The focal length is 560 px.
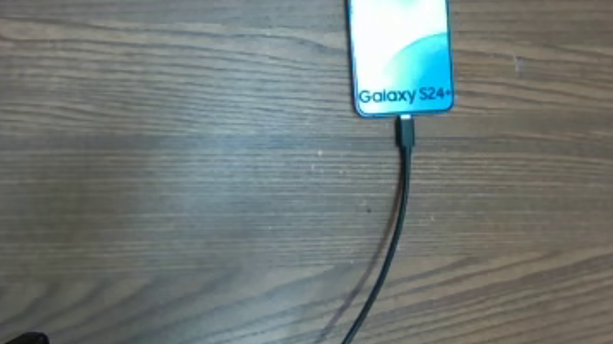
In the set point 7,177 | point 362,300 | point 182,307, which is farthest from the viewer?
point 362,300

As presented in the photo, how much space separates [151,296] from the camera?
14.35 inches

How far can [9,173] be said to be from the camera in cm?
34.3

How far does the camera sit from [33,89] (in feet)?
1.132

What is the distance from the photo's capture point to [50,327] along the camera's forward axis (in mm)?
351

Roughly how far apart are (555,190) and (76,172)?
35.1 centimetres

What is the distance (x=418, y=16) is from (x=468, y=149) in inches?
4.14

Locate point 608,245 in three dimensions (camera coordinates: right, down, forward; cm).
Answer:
(24.8, 6.0, 44.7)

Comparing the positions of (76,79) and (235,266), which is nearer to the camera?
(76,79)

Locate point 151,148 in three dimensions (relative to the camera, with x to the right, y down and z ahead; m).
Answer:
(-0.099, -0.016, 0.362)

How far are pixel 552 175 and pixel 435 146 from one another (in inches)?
4.09

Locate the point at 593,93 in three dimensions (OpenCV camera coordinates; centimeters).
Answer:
(23.2, -6.4, 44.0)

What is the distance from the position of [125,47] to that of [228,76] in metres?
0.067

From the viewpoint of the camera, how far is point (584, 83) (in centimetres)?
43.8

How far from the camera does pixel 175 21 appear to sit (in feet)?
1.192

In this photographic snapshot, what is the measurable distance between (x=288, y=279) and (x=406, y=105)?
0.147 m

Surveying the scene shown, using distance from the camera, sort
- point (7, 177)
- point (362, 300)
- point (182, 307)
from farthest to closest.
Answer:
point (362, 300) > point (182, 307) > point (7, 177)

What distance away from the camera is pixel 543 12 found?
1.403ft

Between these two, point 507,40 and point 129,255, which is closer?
point 129,255

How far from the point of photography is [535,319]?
43.2 cm

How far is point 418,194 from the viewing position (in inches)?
15.98

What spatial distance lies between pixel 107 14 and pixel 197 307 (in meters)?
0.197

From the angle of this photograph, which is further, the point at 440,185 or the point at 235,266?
the point at 440,185
